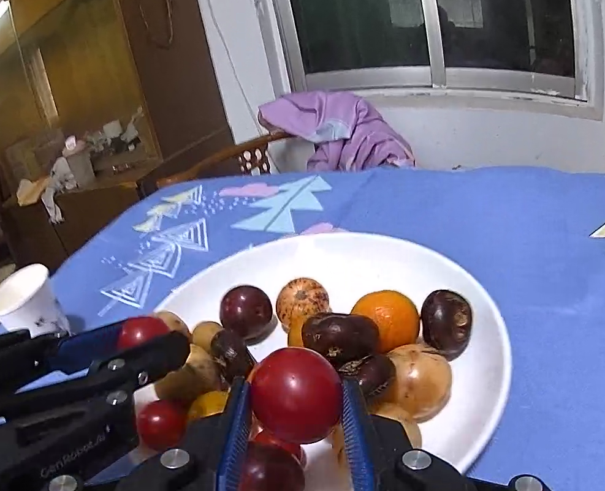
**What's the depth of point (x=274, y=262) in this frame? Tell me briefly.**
About 0.333 m from the camera.

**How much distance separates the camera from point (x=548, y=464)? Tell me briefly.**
The camera is 0.152 m from point (x=548, y=464).

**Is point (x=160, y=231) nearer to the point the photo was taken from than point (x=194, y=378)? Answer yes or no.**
no

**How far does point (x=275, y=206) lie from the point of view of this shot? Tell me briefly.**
About 0.477 m.

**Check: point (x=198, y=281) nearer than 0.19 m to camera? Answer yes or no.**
no

